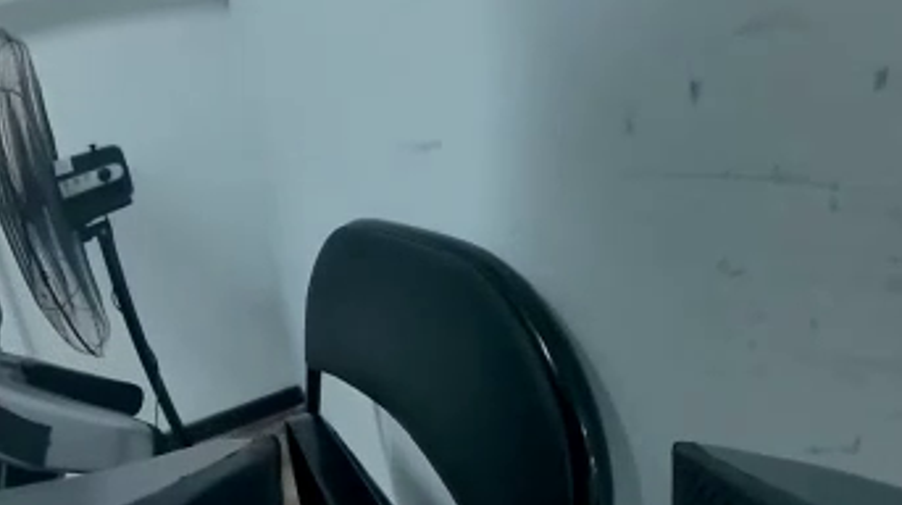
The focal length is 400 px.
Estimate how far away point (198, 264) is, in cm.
120.3
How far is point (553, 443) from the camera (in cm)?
17.7
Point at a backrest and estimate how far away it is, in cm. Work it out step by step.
Position in the image: (416, 319)
Edge pixels: (421, 451), (565, 332)
Apparent size = √((565 - 421)² + (451 - 332)²) = 187 px
Real size ≈ 9.4 cm
Depth = focal length × real size / apparent size = 400 × 9.4 / 187 = 20.1 cm
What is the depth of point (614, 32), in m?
0.139
